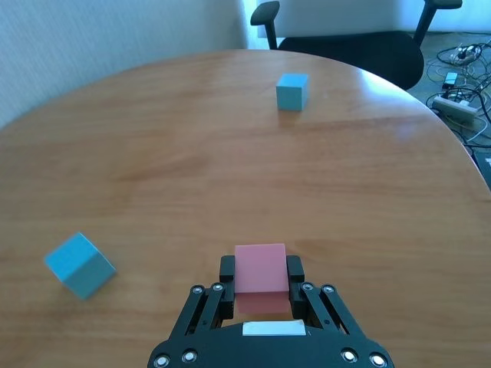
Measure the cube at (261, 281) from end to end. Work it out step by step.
Actual size ~ 4.0 cm
Edge pixels: (259, 244), (263, 312)
Apparent size = sqrt((263 - 259)**2 + (312 - 244)**2) = 68 px
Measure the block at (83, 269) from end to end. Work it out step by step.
Actual size ~ 4.2 cm
Edge pixels: (61, 245), (99, 287)
Apparent size = sqrt((99 - 61)**2 + (287 - 245)**2) = 57 px
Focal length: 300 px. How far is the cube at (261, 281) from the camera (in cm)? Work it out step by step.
Distance = focal length * actual size / apparent size = 300 * 4.0 / 68 = 17.6 cm
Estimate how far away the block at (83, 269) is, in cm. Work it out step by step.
Distance = focal length * actual size / apparent size = 300 * 4.2 / 57 = 22.1 cm
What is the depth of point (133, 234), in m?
0.26
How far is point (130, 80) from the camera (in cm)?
48.4
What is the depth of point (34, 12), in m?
0.46
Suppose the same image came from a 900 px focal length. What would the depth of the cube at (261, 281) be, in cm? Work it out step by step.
Distance = focal length * actual size / apparent size = 900 * 4.0 / 68 = 52.9 cm
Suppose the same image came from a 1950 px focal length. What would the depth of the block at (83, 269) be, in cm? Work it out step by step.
Distance = focal length * actual size / apparent size = 1950 * 4.2 / 57 = 143.7 cm
